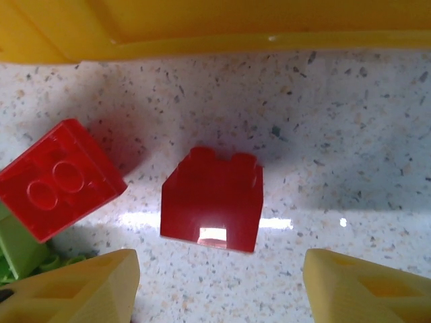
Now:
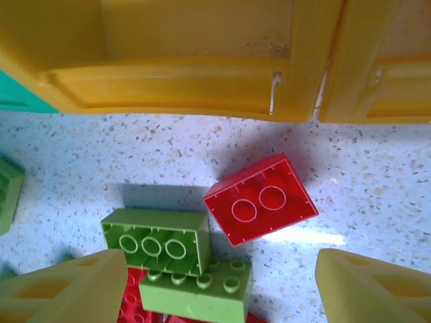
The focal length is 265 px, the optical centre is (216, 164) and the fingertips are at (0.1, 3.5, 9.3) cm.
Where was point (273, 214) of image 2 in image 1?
[75, 197]
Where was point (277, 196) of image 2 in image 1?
[74, 174]
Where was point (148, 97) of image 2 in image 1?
out of view
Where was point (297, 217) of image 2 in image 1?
[99, 200]
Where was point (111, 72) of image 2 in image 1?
out of view
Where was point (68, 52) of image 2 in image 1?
out of view
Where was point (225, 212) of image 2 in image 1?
[21, 198]
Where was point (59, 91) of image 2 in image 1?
out of view
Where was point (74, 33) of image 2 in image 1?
out of view
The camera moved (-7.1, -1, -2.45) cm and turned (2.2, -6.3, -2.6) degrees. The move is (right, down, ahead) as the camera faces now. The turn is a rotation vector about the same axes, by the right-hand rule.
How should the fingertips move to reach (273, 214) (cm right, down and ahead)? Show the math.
In image 1: (75, 197)
Lens distortion: small
Corrected for the turn = (75, 197) rotated by (-2.2, 6.3, 2.6) degrees = (108, 200)
Parallax in x = 108 - 273 = -165 px
Pixels from centre = 108 - 216 = -108 px
Depth = (focal length * move right - pixels from centre * move ahead) / parallax = (265 * (-7.1) - (-108) * (-2.45)) / (-165) = (-1881.5 - 264.6) / (-165) = -2146.1 / (-165) = 13.0 cm
Right of the camera = (x - centre x) * depth / focal length = (273 - 216) * 13.0 / 265 = 2.8 cm
Down from the camera = (y - centre y) * depth / focal length = (214 - 164) * 13.0 / 265 = 2.5 cm
Offset = (right, down, depth) - fingertips = (2.8, 2.5, 13.0) - (0.1, 3.5, 9.3) = (2.7, -1.0, 3.7) cm
If I closed now, would that point be between the fingertips? no
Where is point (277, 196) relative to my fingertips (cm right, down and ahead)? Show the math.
In image 1: (74, 174)
Lens distortion: small
Corrected for the turn = (74, 174) rotated by (-2.2, 6.3, 2.6) degrees = (109, 178)
Parallax in x = 109 - 277 = -168 px
Pixels from centre = 109 - 216 = -107 px
Depth = (focal length * move right - pixels from centre * move ahead) / parallax = (265 * (-7.1) - (-107) * (-2.45)) / (-168) = (-1881.5 - 262.15) / (-168) = -2143.65 / (-168) = 12.8 cm
Right of the camera = (x - centre x) * depth / focal length = (277 - 216) * 12.8 / 265 = 2.9 cm
Down from the camera = (y - centre y) * depth / focal length = (196 - 164) * 12.8 / 265 = 1.5 cm
Offset = (right, down, depth) - fingertips = (2.9, 1.5, 12.8) - (0.1, 3.5, 9.3) = (2.8, -2.0, 3.5) cm
If I closed now, would that point be between the fingertips? no
